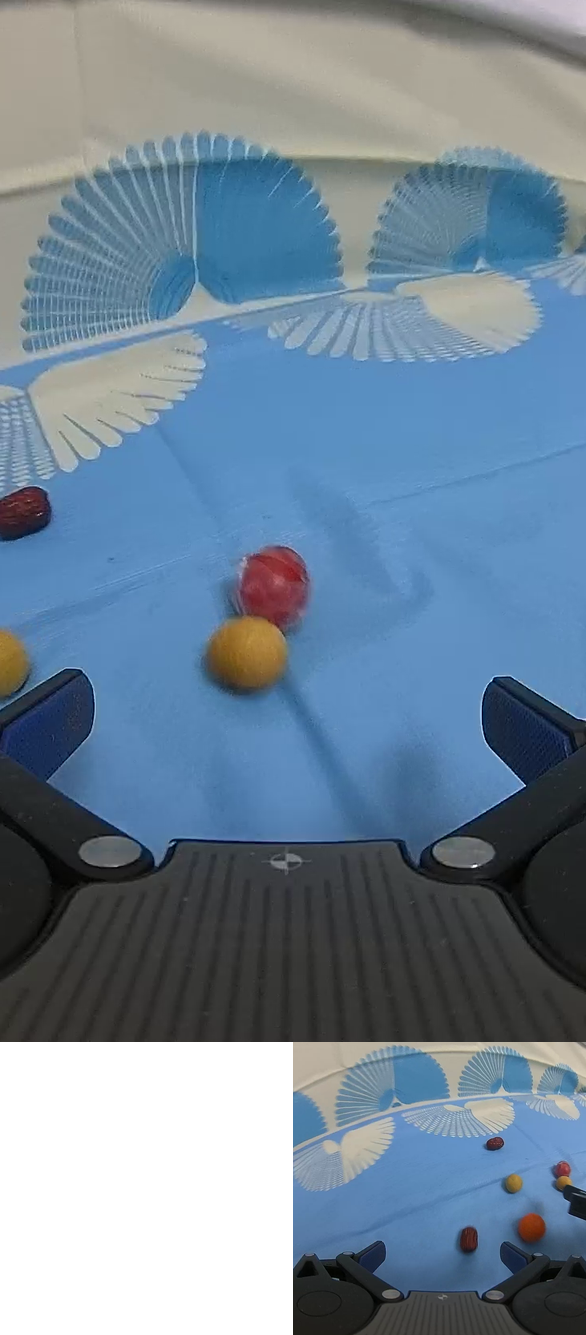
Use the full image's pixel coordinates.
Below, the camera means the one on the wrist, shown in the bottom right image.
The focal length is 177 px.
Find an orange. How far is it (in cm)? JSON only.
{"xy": [531, 1227], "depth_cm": 19.5}
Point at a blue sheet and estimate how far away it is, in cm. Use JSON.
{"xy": [378, 1208], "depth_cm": 24.7}
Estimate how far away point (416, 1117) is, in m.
0.362
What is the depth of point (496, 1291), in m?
0.061
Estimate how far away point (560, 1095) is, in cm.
45.2
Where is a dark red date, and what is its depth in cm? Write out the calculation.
Pixel: (469, 1239)
Opposite edges: (468, 1226), (468, 1251)
Apparent size = 1251 - 1226 = 25 px
Real size ~ 2.9 cm
Depth = focal length * real size / apparent size = 177 * 2.9 / 25 = 20.5 cm
